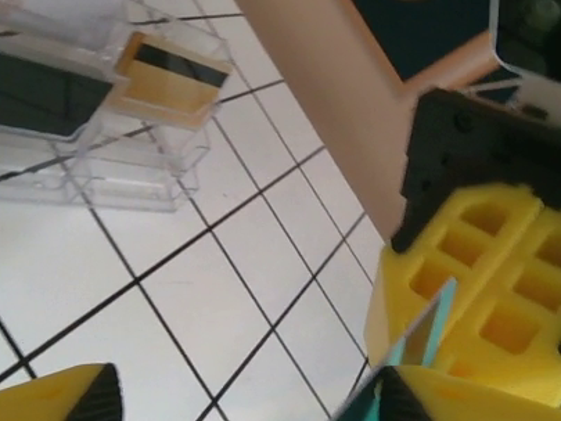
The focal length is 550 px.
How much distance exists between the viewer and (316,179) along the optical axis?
651mm

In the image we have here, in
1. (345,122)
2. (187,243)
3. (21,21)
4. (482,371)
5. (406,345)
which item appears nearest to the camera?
(406,345)

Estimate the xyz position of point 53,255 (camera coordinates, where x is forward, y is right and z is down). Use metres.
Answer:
(0.331, -0.141, 0.028)

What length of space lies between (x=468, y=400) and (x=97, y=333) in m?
0.294

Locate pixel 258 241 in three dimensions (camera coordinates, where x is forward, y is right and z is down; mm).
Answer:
(506, -21, 28)

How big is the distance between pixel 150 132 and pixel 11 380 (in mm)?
215

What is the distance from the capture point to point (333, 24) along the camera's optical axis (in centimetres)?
71.6

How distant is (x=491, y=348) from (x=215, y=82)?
31.8cm

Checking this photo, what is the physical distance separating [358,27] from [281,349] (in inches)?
17.27

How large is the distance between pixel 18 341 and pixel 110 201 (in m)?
0.122

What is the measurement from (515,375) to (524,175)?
57 millimetres

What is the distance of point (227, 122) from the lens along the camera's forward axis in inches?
21.79

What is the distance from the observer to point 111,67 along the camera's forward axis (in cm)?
32.9

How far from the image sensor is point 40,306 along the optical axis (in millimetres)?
311

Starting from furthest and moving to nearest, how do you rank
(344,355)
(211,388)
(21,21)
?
1. (344,355)
2. (211,388)
3. (21,21)

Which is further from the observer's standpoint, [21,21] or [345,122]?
[345,122]

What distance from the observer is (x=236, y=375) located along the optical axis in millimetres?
411

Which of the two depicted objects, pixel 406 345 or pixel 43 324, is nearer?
pixel 406 345

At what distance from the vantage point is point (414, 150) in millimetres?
188

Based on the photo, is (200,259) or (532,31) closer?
(532,31)

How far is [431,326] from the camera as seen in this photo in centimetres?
11.2

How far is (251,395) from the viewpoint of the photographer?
16.31 inches

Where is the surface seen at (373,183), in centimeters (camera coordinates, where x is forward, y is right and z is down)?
(75.8, 12.5, -3.7)
